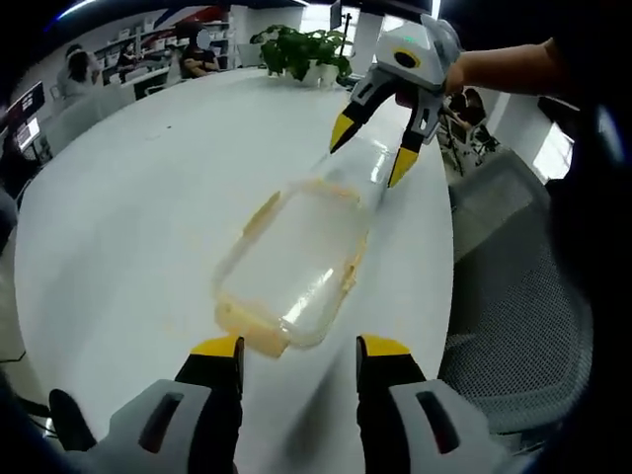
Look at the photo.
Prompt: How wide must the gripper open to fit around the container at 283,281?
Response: 11.7 centimeters.

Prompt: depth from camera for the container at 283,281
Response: 17.9 centimeters.

